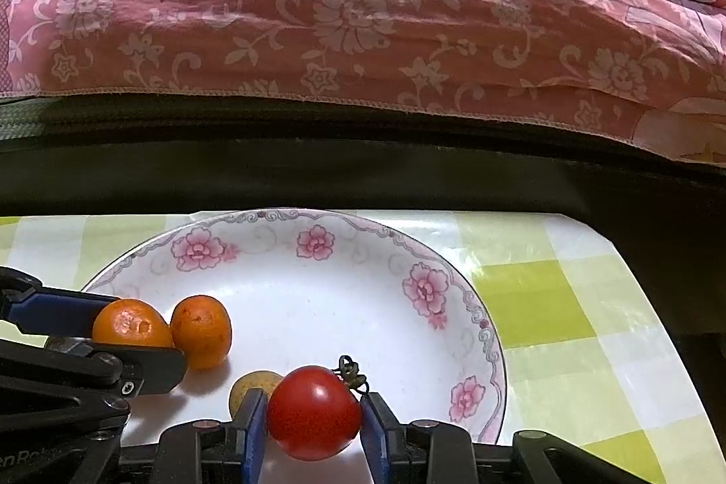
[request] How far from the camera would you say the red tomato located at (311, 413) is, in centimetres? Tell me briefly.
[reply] Roughly 12.9 cm from the viewpoint.
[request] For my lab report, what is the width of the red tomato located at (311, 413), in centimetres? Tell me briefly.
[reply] I'd say 2.6 cm.
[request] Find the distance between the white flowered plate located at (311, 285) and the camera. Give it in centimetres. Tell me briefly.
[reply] I'd estimate 23.5 cm.
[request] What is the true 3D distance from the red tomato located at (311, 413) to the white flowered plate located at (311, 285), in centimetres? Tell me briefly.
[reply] Roughly 11.2 cm in a straight line.
